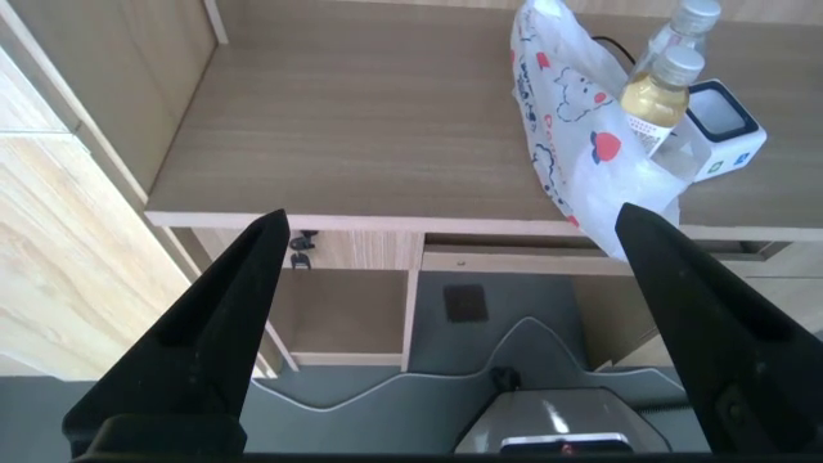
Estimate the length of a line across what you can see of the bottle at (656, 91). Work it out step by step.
True span ≈ 6.0 cm
Edge pixels: (637, 76), (684, 113)
Span in pixels = √((684 − 637)² + (113 − 76)²) = 60 px
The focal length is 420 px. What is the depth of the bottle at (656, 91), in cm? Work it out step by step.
Distance = focal length × true span ÷ span in pixels = 420 × 6.0 ÷ 60 = 42.0 cm
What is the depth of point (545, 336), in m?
1.217
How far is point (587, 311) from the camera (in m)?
1.190
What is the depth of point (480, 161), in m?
0.541
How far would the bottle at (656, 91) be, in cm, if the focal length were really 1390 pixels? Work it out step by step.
Distance = focal length × true span ÷ span in pixels = 1390 × 6.0 ÷ 60 = 139.0 cm
